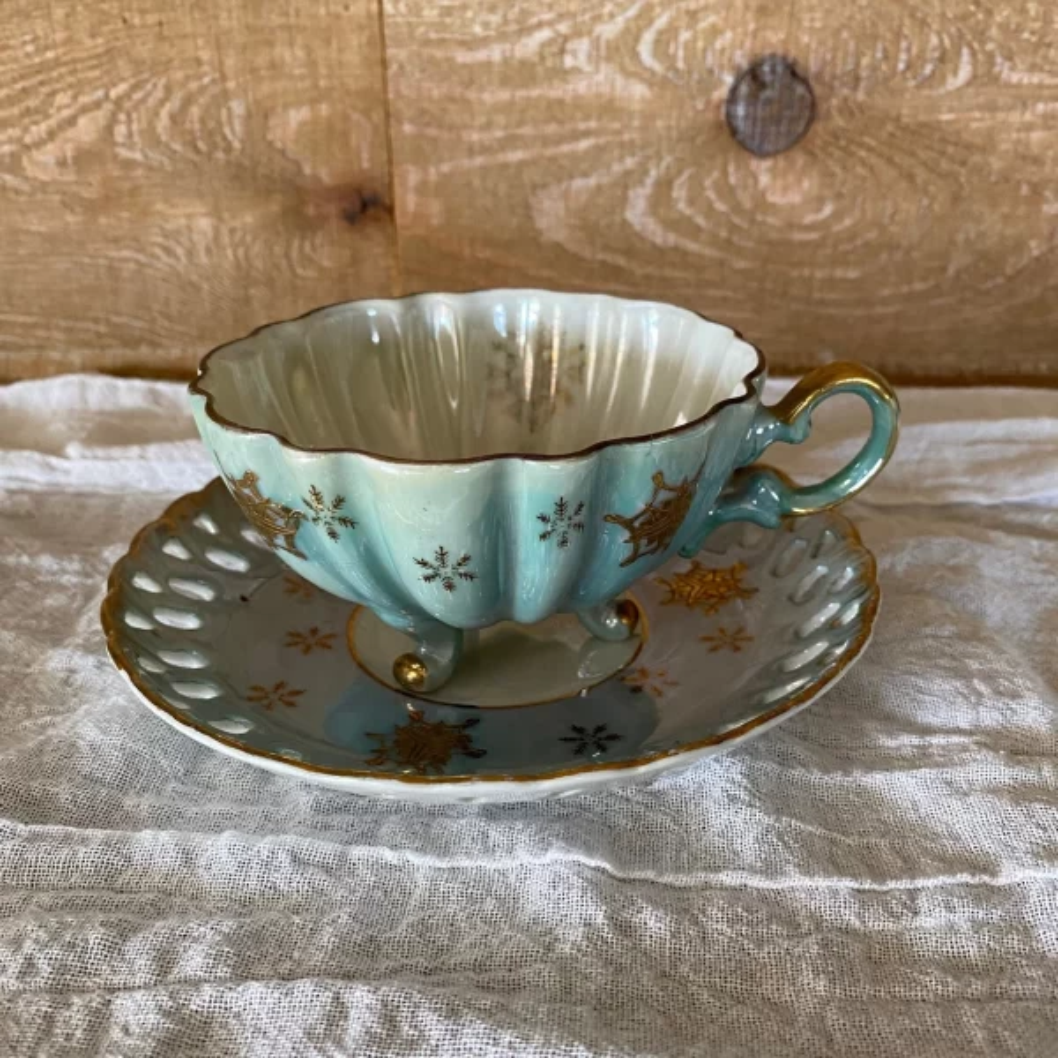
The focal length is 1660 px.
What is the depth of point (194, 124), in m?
0.395
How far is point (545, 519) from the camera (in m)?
0.260
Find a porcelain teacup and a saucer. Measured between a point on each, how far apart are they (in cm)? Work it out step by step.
Porcelain teacup: at (508, 454), depth ~ 27.3 cm
Saucer: at (505, 685), depth ~ 29.3 cm
Difference in the image plane ~ 4.0 cm
Depth difference = 29.3 - 27.3 = 2.0 cm
Distance = sqrt(difference in the image plane**2 + depth difference**2) = sqrt(4.0**2 + 2.0**2) = 4.5 cm
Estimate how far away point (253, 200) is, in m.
0.405
